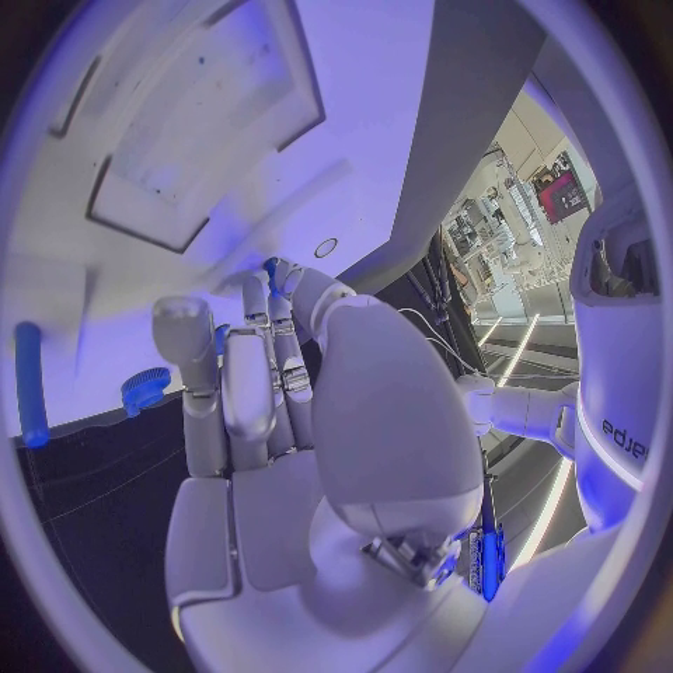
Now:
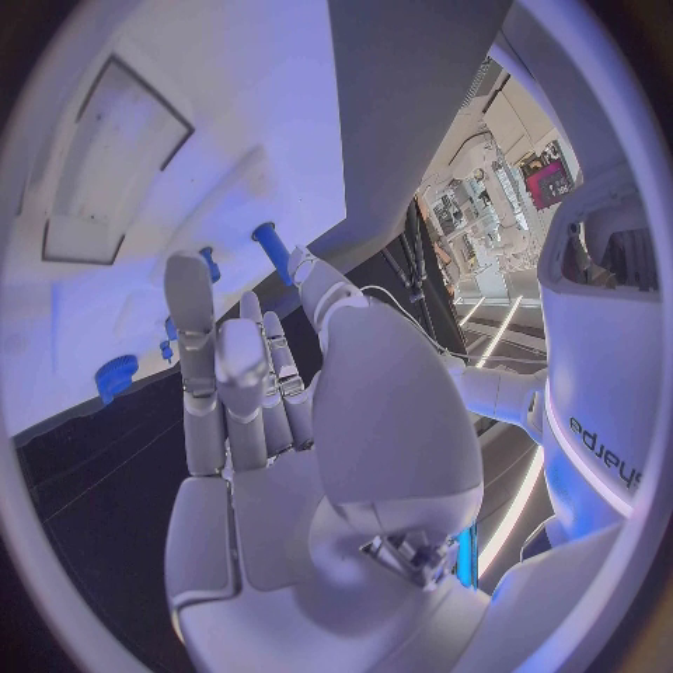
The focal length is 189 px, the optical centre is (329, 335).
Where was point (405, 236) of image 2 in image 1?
[428, 257]
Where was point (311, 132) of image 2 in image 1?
[388, 155]
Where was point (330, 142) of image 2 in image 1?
[398, 166]
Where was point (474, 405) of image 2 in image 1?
[503, 423]
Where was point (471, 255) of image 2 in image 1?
[488, 275]
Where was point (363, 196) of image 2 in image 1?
[407, 220]
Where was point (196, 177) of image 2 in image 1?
[288, 177]
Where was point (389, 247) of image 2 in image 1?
[413, 269]
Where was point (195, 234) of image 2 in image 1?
[267, 241]
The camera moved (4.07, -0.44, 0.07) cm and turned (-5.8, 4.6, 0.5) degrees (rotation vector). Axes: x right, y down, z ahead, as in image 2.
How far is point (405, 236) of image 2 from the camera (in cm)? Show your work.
In image 1: (428, 257)
Lens distortion: too large to triangulate
Estimated depth ≈ 64.2 cm
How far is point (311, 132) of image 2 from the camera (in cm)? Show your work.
In image 1: (388, 155)
Lens distortion: too large to triangulate
Estimated depth ≈ 9.0 cm
